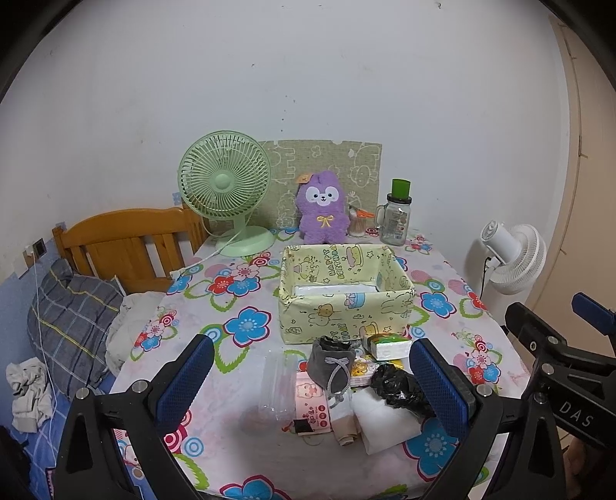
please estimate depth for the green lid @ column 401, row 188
About 58.8 centimeters.
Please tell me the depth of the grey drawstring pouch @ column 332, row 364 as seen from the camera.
About 26.4 centimeters.
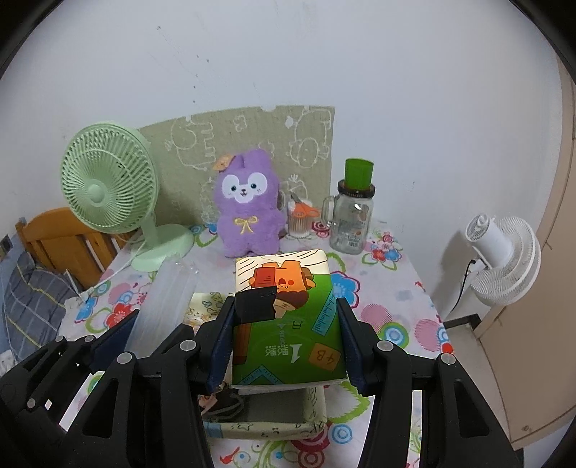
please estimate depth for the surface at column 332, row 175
About 49.7 centimeters.
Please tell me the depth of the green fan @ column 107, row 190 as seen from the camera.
About 26.4 centimeters.
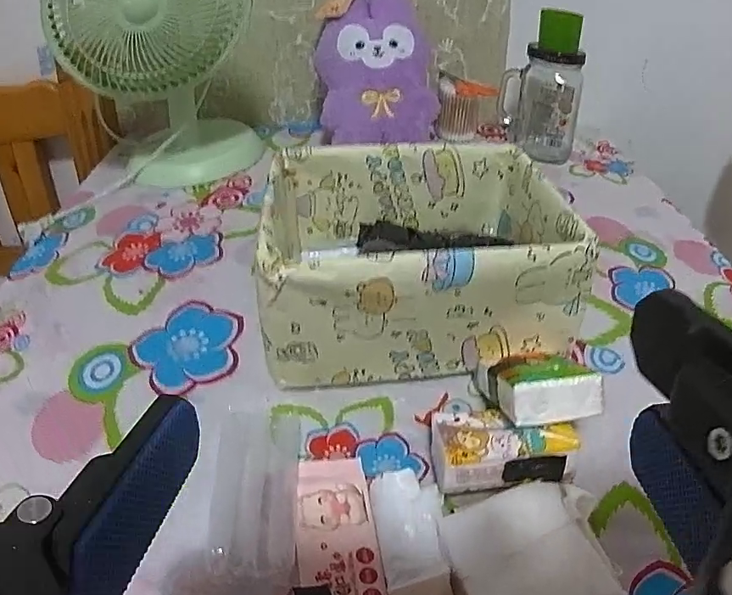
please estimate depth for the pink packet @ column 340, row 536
About 24.2 centimeters.
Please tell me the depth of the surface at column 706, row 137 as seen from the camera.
About 73.0 centimeters.
